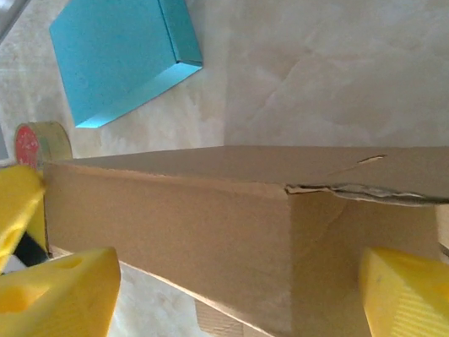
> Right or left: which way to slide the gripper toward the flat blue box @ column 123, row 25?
left
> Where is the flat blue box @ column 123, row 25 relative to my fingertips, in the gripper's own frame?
0.106 m left, 0.032 m up, 0.256 m forward
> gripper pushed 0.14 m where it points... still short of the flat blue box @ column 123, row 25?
yes
